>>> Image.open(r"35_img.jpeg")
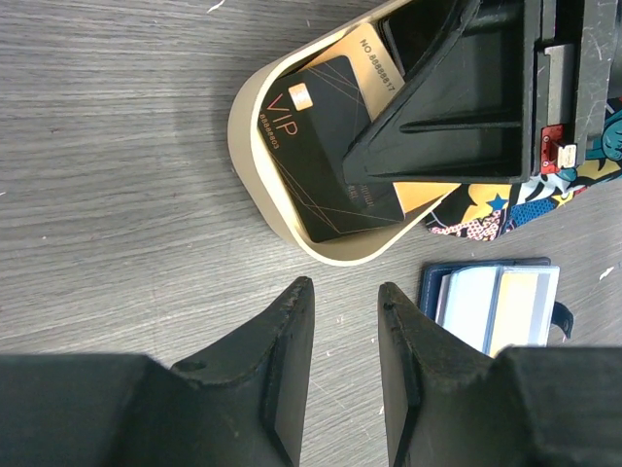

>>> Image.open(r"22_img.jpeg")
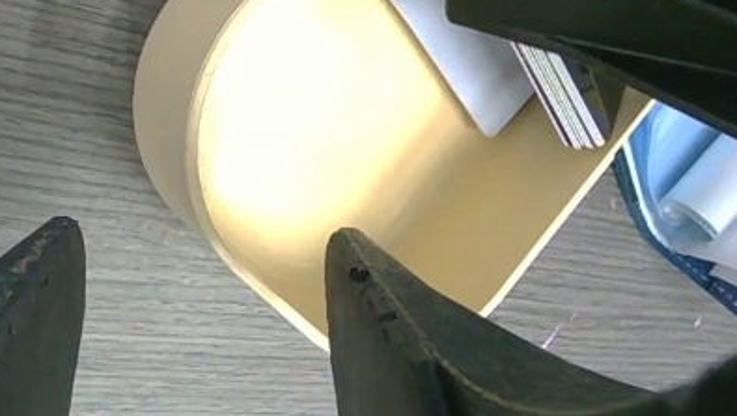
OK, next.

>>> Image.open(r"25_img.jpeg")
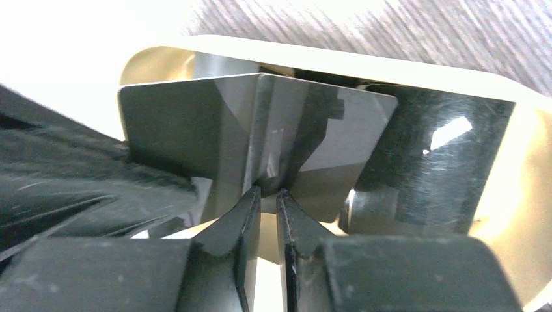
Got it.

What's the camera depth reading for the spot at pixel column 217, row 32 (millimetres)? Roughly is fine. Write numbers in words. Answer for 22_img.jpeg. one hundred forty-one millimetres
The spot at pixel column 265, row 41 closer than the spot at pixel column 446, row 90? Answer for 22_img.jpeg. yes
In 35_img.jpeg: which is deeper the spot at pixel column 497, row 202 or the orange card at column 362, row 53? the spot at pixel column 497, row 202
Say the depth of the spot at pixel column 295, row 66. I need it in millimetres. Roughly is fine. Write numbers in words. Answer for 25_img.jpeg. ninety-five millimetres
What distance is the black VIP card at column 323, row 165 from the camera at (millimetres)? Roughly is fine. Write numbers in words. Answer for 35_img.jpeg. two hundred nine millimetres
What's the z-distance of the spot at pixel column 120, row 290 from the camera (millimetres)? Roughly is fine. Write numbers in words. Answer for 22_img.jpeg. one hundred ninety-five millimetres
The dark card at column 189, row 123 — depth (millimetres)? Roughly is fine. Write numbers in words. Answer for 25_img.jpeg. one hundred four millimetres
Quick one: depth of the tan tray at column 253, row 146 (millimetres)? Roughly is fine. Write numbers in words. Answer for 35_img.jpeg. one hundred seventy-eight millimetres
